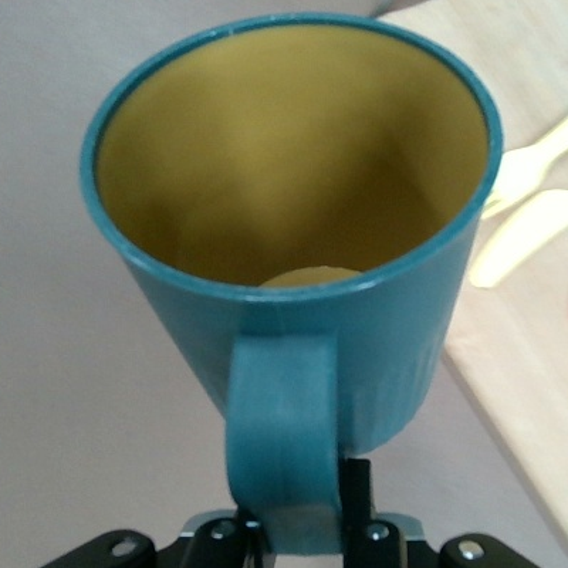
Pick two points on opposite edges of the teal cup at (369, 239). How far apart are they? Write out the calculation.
Real size ≈ 7.2 cm
Edges: (174, 339), (493, 177)
Apparent size = √((493 - 174)² + (339 - 177)²) = 358 px
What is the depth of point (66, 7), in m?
0.32
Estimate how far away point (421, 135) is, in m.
0.14
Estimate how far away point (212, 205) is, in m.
0.15
